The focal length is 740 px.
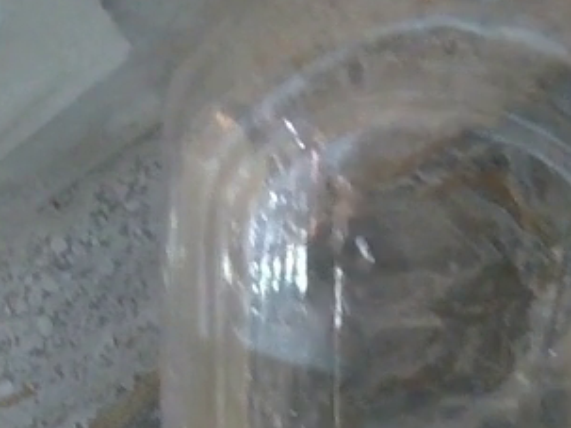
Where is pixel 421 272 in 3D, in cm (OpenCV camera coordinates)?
(2.3, 1.0, 12.2)

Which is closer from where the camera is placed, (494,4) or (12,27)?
(494,4)

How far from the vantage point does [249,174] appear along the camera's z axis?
0.421 feet

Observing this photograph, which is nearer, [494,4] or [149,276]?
[494,4]

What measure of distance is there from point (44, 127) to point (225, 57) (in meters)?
0.036

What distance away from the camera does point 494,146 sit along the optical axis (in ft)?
0.383

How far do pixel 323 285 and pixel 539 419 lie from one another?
4.4cm

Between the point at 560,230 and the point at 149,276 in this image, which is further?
the point at 149,276

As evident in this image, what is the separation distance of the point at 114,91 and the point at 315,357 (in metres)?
0.057

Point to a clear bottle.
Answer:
(443, 396)

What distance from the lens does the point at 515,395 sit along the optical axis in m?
0.120

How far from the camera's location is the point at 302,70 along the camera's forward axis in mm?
124

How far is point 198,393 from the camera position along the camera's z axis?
5.36 inches

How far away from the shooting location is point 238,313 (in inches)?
5.19

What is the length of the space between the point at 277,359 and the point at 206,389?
0.015 m

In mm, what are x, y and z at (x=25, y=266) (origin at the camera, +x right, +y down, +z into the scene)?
(-48, 10, 143)

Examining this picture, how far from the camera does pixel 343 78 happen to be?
0.400 ft

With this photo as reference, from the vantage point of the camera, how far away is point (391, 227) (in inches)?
4.84
